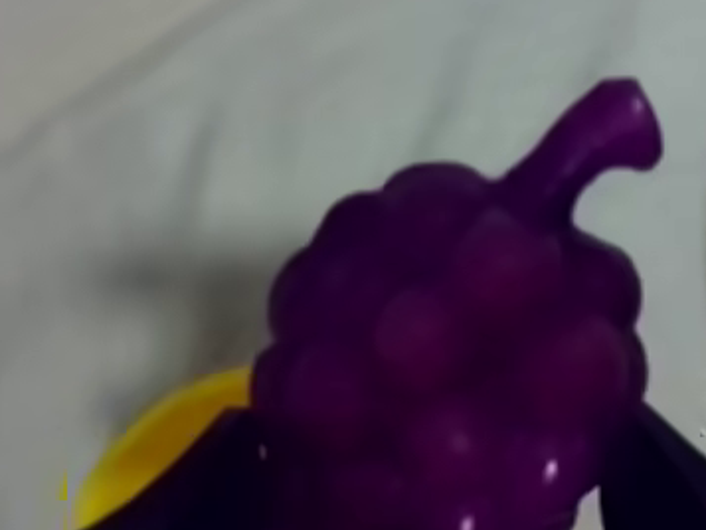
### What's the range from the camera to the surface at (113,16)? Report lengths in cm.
43 centimeters

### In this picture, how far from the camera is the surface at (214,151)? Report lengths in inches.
17 inches

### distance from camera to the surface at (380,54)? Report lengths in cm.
42 centimeters

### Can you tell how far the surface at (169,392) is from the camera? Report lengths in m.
0.44 meters

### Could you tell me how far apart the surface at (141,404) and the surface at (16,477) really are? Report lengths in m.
0.12 meters

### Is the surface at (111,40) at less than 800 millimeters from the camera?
Yes

